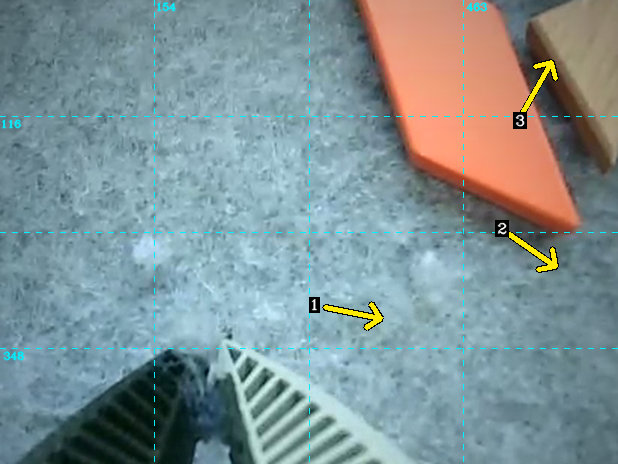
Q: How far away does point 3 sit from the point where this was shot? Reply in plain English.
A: 145mm.
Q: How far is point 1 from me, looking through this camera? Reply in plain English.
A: Close to 145mm.
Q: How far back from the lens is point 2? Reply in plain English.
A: Maybe 144mm.
